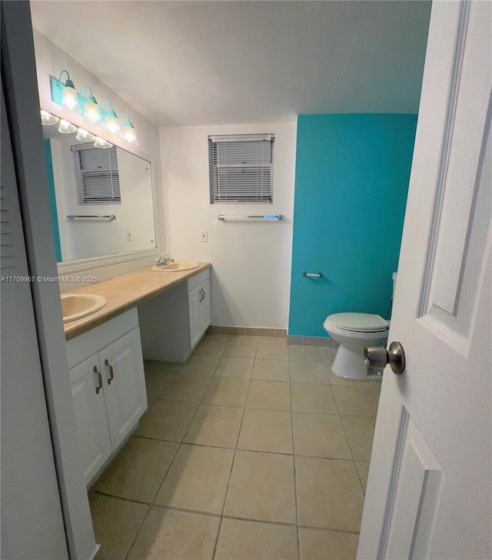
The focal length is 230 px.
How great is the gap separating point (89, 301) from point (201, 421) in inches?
38.5

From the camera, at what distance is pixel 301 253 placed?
2266mm

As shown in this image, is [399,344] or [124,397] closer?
[399,344]

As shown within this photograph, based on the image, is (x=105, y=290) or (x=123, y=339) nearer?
(x=123, y=339)

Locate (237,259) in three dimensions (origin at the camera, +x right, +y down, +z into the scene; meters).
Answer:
(-0.10, -0.23, 2.52)

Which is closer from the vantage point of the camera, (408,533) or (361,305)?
(408,533)

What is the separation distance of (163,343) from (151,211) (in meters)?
1.29

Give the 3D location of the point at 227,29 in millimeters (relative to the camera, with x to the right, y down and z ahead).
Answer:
(-93, -1289, 1190)

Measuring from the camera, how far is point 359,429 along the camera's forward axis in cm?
142

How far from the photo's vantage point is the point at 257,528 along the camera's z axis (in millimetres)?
933

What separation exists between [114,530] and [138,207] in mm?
2111

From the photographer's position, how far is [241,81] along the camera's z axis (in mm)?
1592

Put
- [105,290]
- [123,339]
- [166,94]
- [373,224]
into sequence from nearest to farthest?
[123,339] → [105,290] → [166,94] → [373,224]

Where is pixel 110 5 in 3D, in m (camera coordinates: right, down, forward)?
(-0.62, -1.25, 1.05)

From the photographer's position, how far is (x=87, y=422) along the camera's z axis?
95 cm

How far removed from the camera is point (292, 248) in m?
2.28

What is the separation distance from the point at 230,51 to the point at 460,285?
5.59ft

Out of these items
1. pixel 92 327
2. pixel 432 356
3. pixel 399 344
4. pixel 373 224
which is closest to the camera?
pixel 432 356

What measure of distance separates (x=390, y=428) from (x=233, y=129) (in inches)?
101

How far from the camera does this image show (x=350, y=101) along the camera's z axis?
5.96 feet

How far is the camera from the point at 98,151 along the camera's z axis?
1683mm

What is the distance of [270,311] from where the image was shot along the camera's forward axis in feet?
8.57

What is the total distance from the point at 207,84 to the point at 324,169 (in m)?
1.15
